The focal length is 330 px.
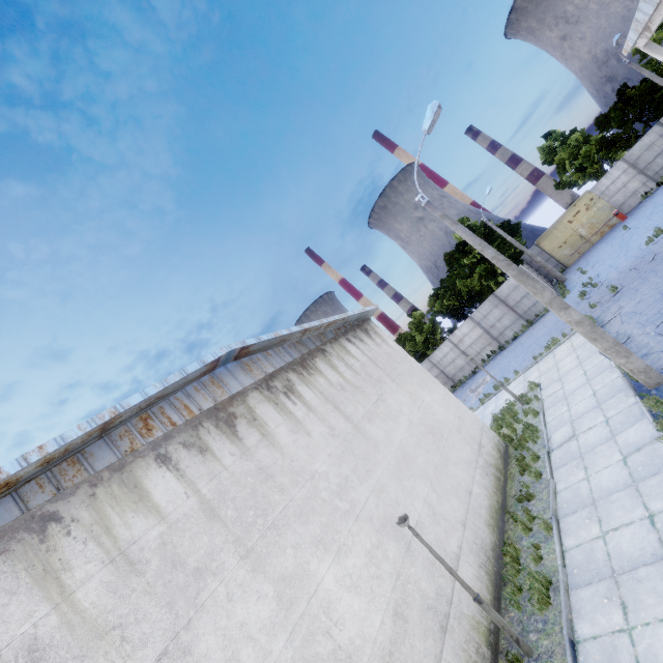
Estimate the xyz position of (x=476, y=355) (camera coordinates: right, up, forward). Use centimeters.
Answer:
(1293, -218, 2966)

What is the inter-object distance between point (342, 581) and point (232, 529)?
7.77 feet

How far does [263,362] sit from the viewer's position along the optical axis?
952 cm

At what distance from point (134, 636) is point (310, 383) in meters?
6.36

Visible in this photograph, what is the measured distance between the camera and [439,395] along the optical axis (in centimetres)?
1369

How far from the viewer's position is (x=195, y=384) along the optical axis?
7.75 m

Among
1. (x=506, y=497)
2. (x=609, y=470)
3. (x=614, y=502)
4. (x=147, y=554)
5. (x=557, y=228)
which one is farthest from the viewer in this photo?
(x=557, y=228)

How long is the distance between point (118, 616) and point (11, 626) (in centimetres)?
113

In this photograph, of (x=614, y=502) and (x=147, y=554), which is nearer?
(x=147, y=554)

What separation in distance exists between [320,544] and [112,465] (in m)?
4.17

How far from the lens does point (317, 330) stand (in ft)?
38.7

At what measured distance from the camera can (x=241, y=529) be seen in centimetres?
607

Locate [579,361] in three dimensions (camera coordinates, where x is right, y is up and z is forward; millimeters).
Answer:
(10876, -1294, 14531)

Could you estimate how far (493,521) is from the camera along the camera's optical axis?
990 centimetres

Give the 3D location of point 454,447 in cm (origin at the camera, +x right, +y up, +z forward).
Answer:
(429, -403, 1158)

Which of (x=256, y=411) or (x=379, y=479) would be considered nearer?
(x=256, y=411)

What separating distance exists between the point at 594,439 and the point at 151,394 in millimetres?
11875

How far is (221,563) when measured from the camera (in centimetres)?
554

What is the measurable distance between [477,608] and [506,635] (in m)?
0.67

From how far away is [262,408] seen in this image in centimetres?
830

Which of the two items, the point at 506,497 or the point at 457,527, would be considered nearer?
the point at 457,527

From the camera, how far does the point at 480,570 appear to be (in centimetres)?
833

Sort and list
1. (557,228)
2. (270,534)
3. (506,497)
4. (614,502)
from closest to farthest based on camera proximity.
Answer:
(270,534) < (614,502) < (506,497) < (557,228)
